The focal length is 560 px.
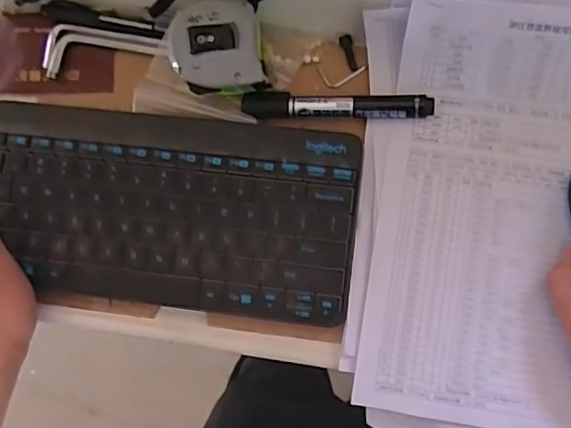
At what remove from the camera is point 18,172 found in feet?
1.420

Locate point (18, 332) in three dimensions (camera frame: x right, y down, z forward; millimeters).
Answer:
(-185, 83, 402)

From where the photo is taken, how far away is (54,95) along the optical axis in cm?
45.2

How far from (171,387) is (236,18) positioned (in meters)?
1.174

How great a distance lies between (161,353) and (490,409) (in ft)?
3.742

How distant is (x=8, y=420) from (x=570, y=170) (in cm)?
128.1

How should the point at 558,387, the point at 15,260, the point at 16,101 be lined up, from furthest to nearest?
the point at 16,101
the point at 15,260
the point at 558,387

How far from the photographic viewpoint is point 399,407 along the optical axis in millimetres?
383

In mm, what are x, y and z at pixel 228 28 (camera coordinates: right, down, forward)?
(-40, -130, 395)

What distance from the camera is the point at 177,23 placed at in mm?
404

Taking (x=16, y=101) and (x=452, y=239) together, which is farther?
(x=16, y=101)

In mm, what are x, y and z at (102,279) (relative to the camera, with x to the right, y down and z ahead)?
(-133, 48, 417)

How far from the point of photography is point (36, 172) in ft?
1.411

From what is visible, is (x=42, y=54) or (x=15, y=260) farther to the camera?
(x=42, y=54)

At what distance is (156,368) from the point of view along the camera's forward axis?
4.580 feet

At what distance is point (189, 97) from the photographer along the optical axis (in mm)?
433

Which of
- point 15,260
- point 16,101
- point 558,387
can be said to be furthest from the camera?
point 16,101

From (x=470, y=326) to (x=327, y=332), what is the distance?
101mm

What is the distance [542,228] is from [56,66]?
38.7cm

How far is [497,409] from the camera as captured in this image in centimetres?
37.3

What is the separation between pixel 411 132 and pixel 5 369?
32.8cm

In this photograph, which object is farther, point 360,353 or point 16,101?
point 16,101

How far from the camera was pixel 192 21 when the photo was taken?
15.79 inches
